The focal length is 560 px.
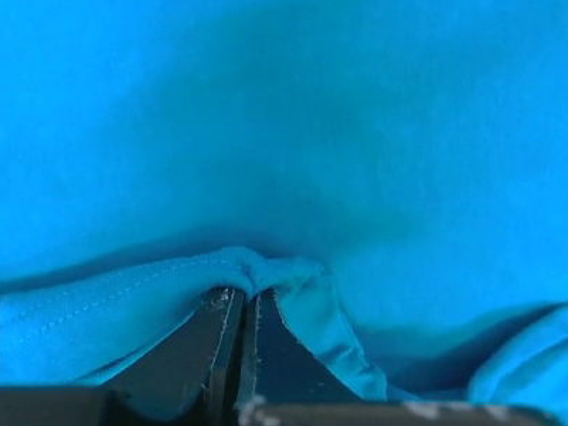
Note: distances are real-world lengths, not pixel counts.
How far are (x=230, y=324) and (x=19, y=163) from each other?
0.229 ft

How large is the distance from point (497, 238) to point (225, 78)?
89mm

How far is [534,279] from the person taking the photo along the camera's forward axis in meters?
0.168

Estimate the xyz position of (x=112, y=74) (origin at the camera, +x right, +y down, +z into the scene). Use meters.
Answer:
(-0.039, -0.032, 0.127)

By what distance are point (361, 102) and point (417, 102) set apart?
0.55 inches

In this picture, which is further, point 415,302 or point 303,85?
point 415,302

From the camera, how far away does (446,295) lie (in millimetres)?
167

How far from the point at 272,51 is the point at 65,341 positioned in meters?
0.093

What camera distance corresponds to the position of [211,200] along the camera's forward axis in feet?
0.473

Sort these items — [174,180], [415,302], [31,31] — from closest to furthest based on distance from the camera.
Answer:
[31,31] < [174,180] < [415,302]

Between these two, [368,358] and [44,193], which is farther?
[368,358]

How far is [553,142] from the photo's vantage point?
14.9cm

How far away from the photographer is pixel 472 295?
168mm

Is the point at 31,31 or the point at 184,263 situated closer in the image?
the point at 31,31

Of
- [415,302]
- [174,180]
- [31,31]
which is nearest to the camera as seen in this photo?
[31,31]

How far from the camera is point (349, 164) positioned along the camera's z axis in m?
0.145

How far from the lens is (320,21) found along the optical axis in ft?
0.419

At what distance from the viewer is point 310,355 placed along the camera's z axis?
9.1 centimetres

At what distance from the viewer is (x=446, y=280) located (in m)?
0.164

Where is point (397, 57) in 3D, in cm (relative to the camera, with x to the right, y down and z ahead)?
(2.7, -3.7, 13.3)

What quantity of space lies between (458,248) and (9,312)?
12.5 cm

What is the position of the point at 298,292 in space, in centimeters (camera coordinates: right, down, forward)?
(0.4, 2.2, 15.4)

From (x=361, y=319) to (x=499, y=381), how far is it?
48 millimetres
